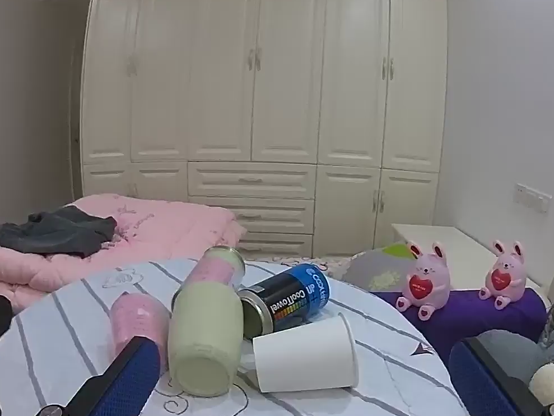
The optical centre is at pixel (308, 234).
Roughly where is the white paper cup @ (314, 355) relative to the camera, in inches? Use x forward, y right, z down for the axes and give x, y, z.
[11.1, 0.4, 3.7]
